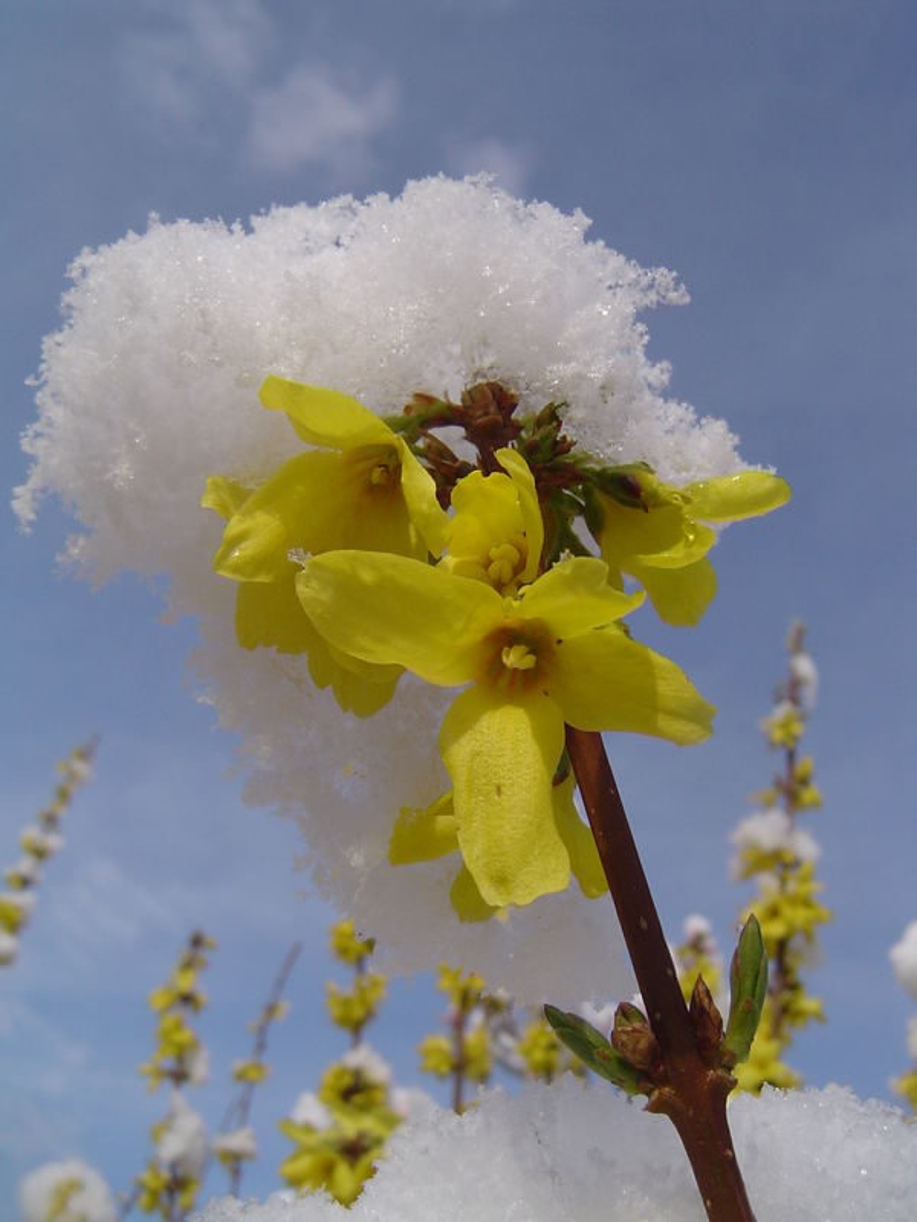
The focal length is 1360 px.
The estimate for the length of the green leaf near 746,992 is 11 mm.
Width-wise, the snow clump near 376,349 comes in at 65 mm.
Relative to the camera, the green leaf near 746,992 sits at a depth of 103 mm.
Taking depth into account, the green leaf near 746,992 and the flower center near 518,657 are 30 mm apart.
